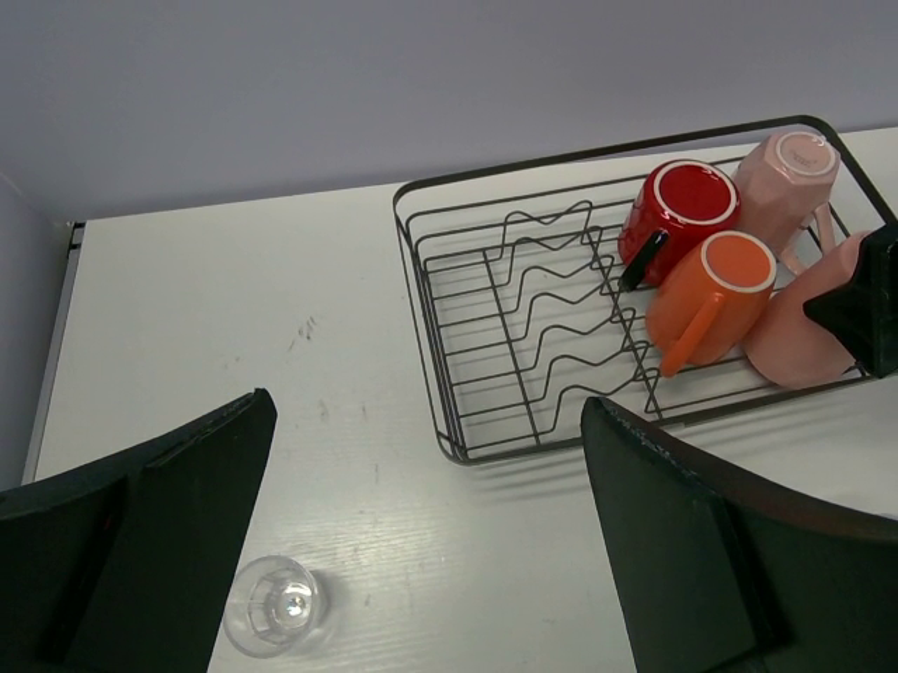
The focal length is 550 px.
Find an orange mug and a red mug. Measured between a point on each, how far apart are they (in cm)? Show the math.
Orange mug: at (712, 297), depth ≈ 41.2 cm
Red mug: at (688, 202), depth ≈ 46.5 cm
Offset in the image plane ≈ 8.5 cm
Depth offset = 46.5 - 41.2 = 5.3 cm
Straight-line distance = √(offset in the image plane² + depth offset²) = √(8.5² + 5.3²) = 10.0 cm
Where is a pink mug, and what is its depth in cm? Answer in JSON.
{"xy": [787, 347], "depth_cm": 44.4}
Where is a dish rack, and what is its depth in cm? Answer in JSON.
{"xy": [528, 328], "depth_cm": 53.1}
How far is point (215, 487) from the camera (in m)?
0.11
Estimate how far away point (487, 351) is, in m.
0.53
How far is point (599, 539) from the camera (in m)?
0.45
